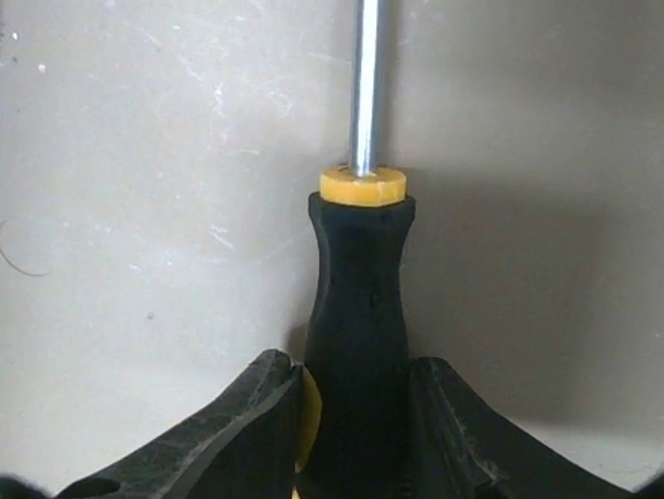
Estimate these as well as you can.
Please tell me the depth of the bin floor at 154,228 as seen from the camera.

0.146 m.

Please tell me the depth of the spot at pixel 261,184 as seen from the camera.

0.138 m.

Please tell me the depth of the screwdriver at 357,318 as seen from the camera.

0.126 m.

Please tell me the depth of the spot at pixel 586,373 as seen from the camera.

0.144 m.

Please tell me the depth of the spot at pixel 411,446 as seen from the camera.

0.134 m.

Please tell me the depth of the spot at pixel 95,3 as seen from the camera.

0.130 m.

What's the camera's distance to the spot at pixel 286,465?

0.109 m.

